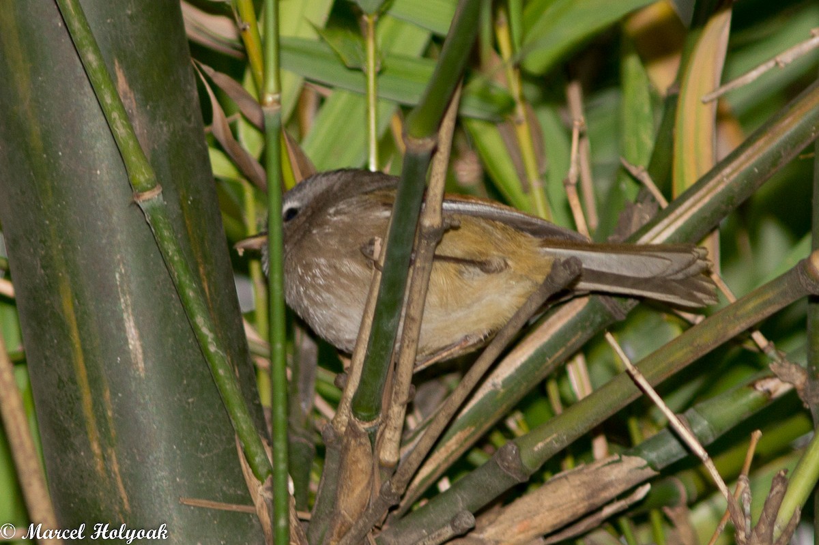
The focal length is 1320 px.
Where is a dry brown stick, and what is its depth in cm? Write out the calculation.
Pixel: (419, 291)
Opposite edges: (386, 465), (458, 85)
Size in pixels = √((458 − 386)² + (465 − 85)²) = 387 px
True size ≈ 8.7 cm
Depth = focal length × true size / size in pixels = 1320 × 8.7 / 387 = 29.7 cm
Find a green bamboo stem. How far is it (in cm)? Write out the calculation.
Pixel: (372, 90)
Opposite edges: (370, 13), (373, 170)
Size in pixels = √((373 − 370)² + (170 − 13)²) = 157 px
True size ≈ 4.5 cm
Depth = focal length × true size / size in pixels = 1320 × 4.5 / 157 = 37.8 cm
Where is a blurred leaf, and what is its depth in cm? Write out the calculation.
Pixel: (390, 78)
Opposite edges: (282, 54), (511, 106)
Size in pixels = √((511 − 282)² + (106 − 54)²) = 235 px
True size ≈ 6.9 cm
Depth = focal length × true size / size in pixels = 1320 × 6.9 / 235 = 38.8 cm
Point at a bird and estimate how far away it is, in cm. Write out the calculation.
Pixel: (462, 263)
Opposite edges: (265, 250), (711, 280)
Size in pixels = √((711 − 265)² + (280 − 250)²) = 447 px
True size ≈ 13.4 cm
Depth = focal length × true size / size in pixels = 1320 × 13.4 / 447 = 39.6 cm
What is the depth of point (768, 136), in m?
0.326
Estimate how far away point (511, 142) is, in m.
0.399
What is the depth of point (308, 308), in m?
0.399
